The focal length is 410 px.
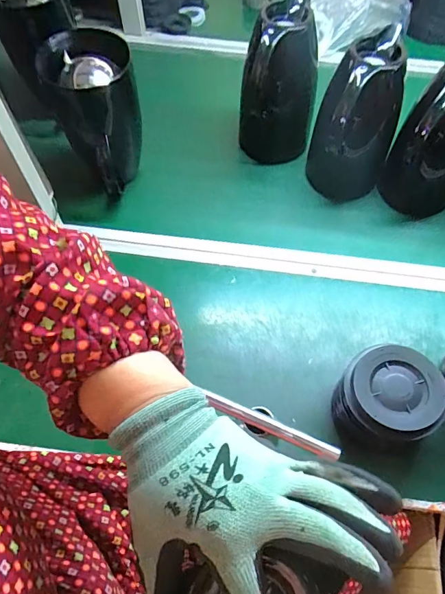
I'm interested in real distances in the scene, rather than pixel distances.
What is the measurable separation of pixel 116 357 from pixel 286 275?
17.76 inches

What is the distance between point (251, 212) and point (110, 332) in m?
0.555

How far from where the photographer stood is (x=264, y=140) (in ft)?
2.682

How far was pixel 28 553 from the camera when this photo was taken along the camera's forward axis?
0.787 feet

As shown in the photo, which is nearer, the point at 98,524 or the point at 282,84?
the point at 98,524

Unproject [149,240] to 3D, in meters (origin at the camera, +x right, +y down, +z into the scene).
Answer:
(-0.117, -0.082, 0.698)

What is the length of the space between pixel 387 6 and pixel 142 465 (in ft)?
3.477

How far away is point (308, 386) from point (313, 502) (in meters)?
0.355

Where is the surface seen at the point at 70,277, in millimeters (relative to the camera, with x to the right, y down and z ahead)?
(-98, -9, 275)

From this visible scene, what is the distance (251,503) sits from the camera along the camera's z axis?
0.641ft

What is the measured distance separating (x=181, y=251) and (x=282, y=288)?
17.4 centimetres

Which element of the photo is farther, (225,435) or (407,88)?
(407,88)

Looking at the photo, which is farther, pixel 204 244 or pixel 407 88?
pixel 407 88

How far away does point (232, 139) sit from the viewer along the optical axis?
32.84 inches

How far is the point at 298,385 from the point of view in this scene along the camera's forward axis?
558 millimetres

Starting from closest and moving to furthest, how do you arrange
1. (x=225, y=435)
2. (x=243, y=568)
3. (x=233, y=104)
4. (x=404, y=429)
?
(x=243, y=568), (x=225, y=435), (x=404, y=429), (x=233, y=104)

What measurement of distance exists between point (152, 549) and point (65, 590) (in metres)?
0.135

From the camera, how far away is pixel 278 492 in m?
0.203

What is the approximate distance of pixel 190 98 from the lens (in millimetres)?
916

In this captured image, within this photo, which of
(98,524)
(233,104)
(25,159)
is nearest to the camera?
(98,524)

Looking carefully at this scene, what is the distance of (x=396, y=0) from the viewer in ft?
3.162

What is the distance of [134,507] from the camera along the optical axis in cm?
21.5

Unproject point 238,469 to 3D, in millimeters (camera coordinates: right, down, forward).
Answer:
(9, 96, 210)
